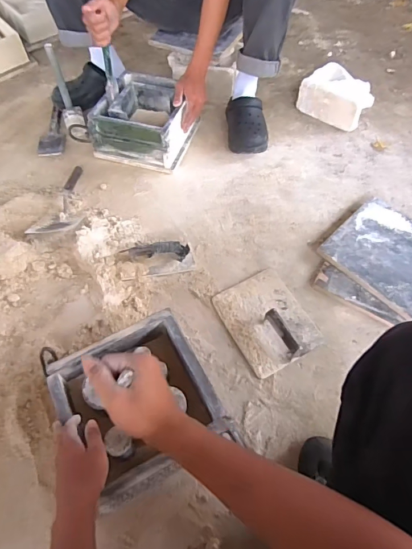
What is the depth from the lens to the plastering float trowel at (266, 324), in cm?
82.1
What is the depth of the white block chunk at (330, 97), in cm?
121.2
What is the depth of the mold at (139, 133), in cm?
111.2
